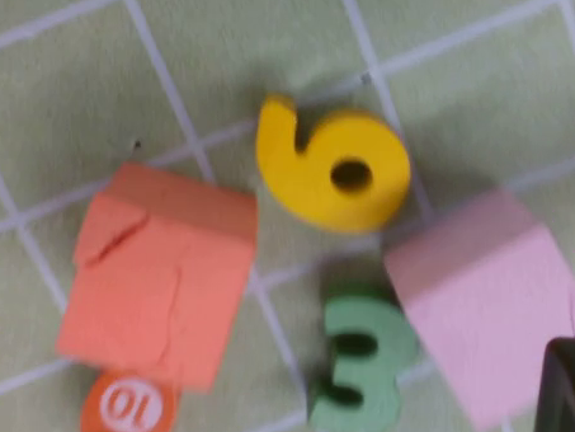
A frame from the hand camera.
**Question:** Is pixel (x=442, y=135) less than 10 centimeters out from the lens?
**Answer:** nope

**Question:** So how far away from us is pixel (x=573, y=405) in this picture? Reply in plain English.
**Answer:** Depth: 9.8 centimeters.

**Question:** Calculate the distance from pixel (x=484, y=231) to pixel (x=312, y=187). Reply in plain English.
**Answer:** ~4.1 centimeters

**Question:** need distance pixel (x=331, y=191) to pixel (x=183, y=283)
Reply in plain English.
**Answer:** My estimate is 4.3 centimeters.

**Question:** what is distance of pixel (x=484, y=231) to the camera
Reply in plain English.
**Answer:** Around 17.5 centimeters.

